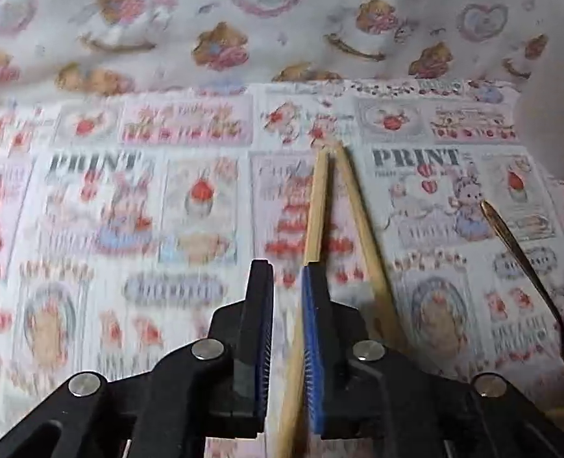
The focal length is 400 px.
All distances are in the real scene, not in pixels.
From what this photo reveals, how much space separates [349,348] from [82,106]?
8.12 inches

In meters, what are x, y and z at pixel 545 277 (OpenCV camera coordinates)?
(0.140, 0.031, 0.180)

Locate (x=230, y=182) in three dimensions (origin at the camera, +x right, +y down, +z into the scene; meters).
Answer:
(-0.026, -0.023, 0.195)

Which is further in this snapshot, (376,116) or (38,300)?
(376,116)

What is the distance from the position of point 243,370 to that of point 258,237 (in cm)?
10.5

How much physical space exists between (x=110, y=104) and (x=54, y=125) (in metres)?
0.037

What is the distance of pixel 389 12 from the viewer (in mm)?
183

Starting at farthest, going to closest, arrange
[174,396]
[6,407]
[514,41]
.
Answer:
[514,41]
[6,407]
[174,396]

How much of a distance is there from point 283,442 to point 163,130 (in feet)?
0.543

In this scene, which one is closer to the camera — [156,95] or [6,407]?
[6,407]

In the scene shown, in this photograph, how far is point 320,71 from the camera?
8.74 inches

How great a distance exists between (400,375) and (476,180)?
6.48 inches

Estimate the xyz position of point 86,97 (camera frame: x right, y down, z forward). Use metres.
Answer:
(-0.119, -0.076, 0.210)

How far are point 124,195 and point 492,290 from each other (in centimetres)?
18.8

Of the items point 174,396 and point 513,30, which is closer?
point 174,396

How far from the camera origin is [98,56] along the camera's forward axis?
184mm

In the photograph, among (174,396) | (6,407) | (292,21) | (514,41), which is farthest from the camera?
(514,41)

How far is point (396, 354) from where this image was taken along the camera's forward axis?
3.23 inches

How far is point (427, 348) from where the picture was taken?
164 mm

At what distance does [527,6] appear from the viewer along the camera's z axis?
0.182 metres

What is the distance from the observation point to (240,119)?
21.2 cm

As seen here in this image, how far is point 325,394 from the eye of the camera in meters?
0.075

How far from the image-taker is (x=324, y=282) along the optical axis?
0.374 ft
